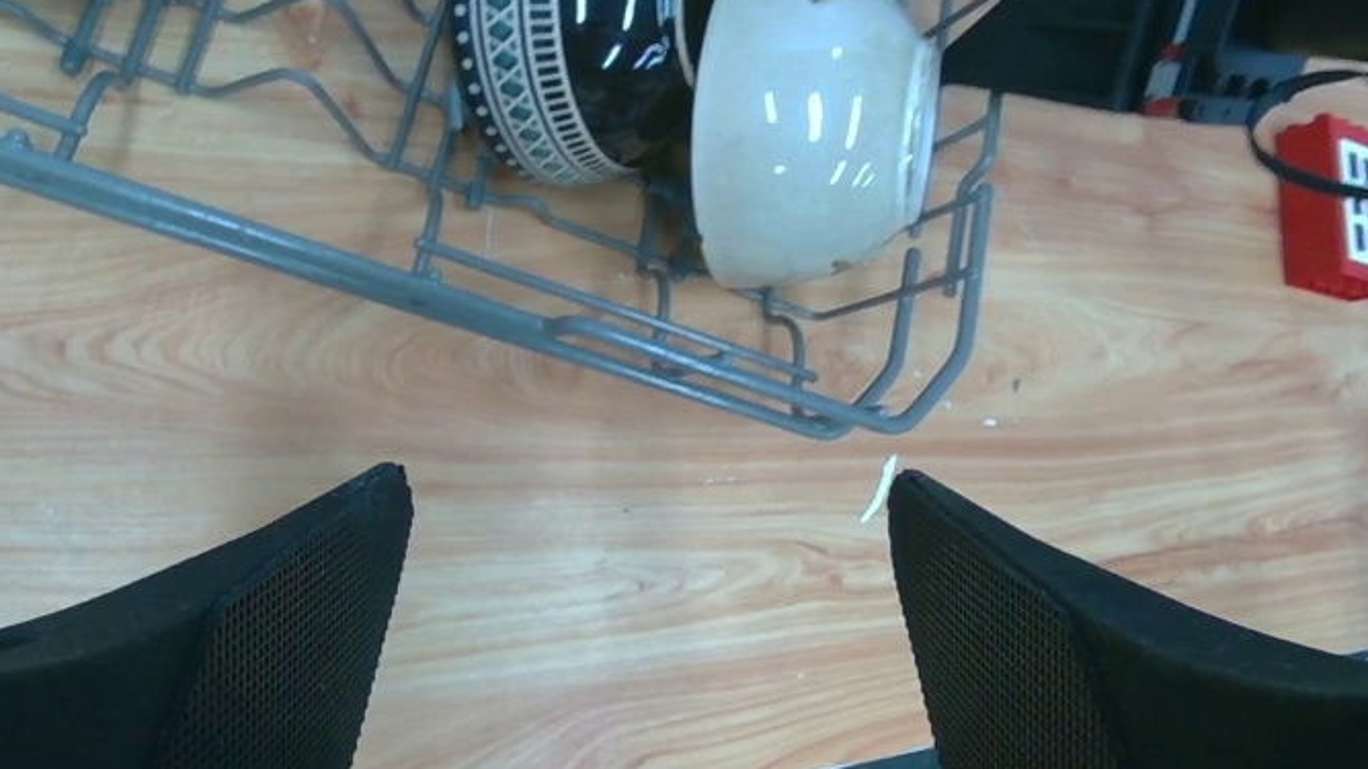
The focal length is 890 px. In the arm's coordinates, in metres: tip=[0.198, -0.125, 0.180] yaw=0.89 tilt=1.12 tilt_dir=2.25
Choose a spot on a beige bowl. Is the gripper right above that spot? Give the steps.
Beige bowl: at (817, 58)
Where the gripper would land: (448, 517)
Gap right in the image ≈ 0.080 m
Gap up in the image ≈ 0.135 m
Image right, in the arm's axes = (cos(yaw), sin(yaw)) = (cos(0.89), sin(0.89)) = (0.629, 0.777)
Image up, in the arm's axes = (-sin(yaw), cos(yaw)) = (-0.777, 0.629)
Move = gap right · image right + gap up · image up = 0.080 · (0.629, 0.777) + 0.135 · (-0.777, 0.629) = (-0.055, 0.147) m
Goal = tip + move = (0.198, -0.125) + (-0.055, 0.147) = (0.143, 0.022) m
Length of the move = √((-0.055)² + 0.147²) = 0.157 m
Lined up (within 0.02 m)? 0.157 ≥ 0.02, so no
